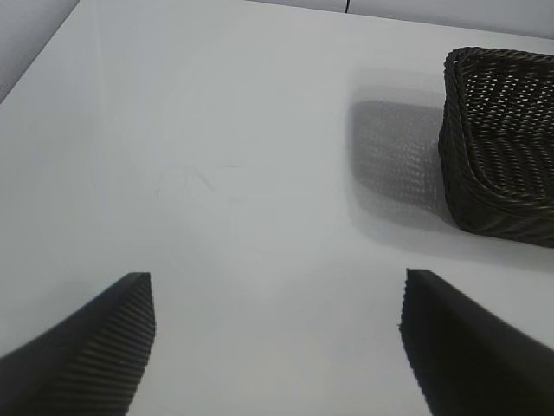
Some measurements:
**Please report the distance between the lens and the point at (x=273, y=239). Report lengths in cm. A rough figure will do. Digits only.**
41

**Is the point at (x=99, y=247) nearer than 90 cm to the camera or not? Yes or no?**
yes

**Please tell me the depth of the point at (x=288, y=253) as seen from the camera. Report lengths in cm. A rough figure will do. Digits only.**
40

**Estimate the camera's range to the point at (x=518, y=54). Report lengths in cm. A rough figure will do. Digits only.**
46

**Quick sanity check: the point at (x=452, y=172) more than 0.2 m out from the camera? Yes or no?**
yes

